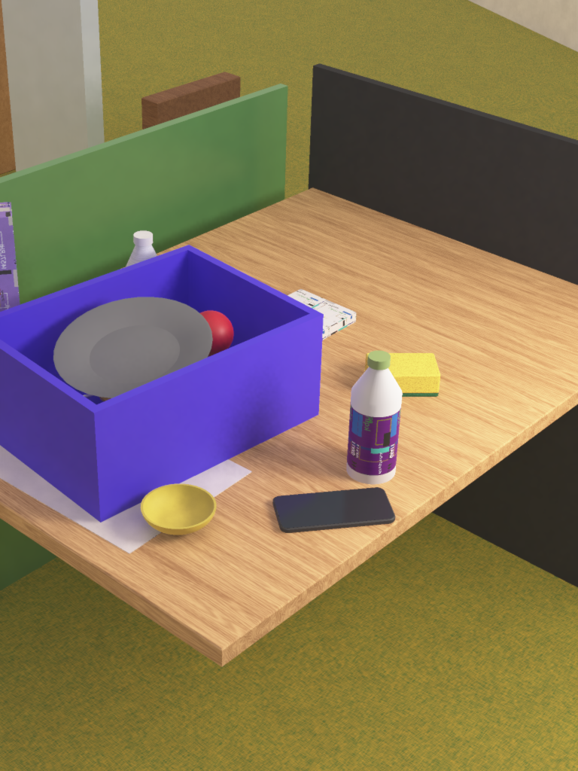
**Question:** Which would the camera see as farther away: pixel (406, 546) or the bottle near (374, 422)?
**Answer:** pixel (406, 546)

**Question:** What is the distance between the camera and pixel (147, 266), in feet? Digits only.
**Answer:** 6.5

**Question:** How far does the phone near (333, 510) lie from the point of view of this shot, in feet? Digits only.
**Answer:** 5.7

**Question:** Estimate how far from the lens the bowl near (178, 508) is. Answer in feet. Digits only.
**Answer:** 5.7

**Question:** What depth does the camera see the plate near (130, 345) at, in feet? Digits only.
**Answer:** 6.1

